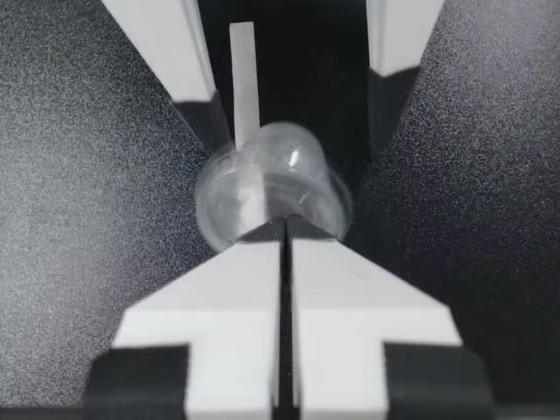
The z-distance from the camera to pixel (513, 71) is 20 cm.
The distance separating pixel (186, 263) and pixel (349, 151) is roughly 7 cm.
Pixel (56, 311) appears at a camera distance of 19 cm.
Measured from the camera, pixel (469, 292) is 18 cm away.
